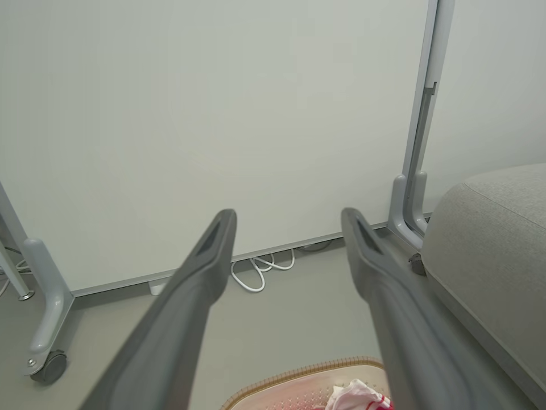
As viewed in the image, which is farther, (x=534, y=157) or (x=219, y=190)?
(x=534, y=157)

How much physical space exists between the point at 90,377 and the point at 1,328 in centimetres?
34.8

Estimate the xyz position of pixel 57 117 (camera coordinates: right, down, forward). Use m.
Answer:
(-0.415, -0.169, 0.553)

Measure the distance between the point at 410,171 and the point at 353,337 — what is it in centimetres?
51.7

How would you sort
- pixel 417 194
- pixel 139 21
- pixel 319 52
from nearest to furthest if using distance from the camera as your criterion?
pixel 139 21 → pixel 319 52 → pixel 417 194

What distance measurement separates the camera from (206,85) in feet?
1.921

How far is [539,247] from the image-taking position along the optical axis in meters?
0.384

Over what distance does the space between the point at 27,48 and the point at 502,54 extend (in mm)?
1105

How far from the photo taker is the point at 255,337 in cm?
66.6

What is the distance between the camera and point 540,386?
38.5 centimetres

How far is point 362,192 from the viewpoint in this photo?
2.658ft

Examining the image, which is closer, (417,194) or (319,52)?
(319,52)

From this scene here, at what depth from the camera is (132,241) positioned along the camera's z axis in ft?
2.336

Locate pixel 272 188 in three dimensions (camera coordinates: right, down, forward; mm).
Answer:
(2, -44, 734)

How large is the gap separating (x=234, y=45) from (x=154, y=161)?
0.300 m

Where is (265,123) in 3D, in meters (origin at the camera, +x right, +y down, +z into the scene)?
(-0.015, -0.192, 0.649)

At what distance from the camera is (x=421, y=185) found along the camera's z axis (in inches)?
33.48

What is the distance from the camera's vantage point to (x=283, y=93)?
2.053 feet

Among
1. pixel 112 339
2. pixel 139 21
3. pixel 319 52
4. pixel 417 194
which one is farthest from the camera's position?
pixel 417 194

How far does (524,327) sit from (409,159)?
51.7 cm

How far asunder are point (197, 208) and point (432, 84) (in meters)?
0.703

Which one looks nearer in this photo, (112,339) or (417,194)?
(112,339)

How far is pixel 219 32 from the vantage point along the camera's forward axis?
0.544 meters
